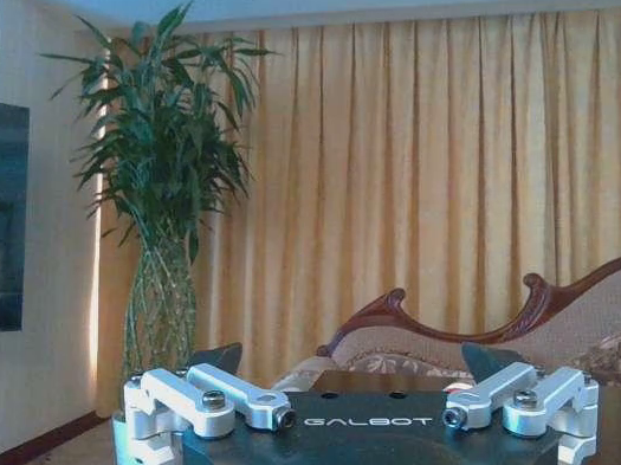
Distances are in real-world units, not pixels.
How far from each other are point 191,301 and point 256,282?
58.6 centimetres

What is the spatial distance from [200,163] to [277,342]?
3.744ft

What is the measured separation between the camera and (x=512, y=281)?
2349 mm

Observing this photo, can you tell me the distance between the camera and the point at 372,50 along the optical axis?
2.609 meters

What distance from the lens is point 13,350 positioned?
225.4cm

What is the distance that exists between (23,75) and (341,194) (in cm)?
170.1

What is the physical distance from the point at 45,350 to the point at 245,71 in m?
1.868

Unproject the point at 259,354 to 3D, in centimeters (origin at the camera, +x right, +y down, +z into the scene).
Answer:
(-28.4, 68.5, 260.7)

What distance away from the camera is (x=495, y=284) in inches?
93.34

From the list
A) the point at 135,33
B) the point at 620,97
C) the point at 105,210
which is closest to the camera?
the point at 135,33

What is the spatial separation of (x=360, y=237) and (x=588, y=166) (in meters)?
1.250

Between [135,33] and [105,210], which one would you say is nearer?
[135,33]

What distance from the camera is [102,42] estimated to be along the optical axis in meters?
2.145

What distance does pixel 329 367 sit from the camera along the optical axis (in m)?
1.798

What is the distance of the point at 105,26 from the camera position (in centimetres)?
273.2

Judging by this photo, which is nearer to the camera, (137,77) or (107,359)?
(137,77)

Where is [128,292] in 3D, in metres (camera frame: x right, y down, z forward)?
(-1.058, 0.352, 2.735)

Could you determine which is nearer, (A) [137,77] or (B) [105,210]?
(A) [137,77]

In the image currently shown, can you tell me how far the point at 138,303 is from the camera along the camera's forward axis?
6.687 feet

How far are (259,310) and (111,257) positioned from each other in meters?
0.959

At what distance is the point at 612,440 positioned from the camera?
0.522 m

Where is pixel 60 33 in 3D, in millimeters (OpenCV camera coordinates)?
(-1345, -1072, 2572)

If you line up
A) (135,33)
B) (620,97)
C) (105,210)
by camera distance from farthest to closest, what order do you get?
(105,210)
(620,97)
(135,33)
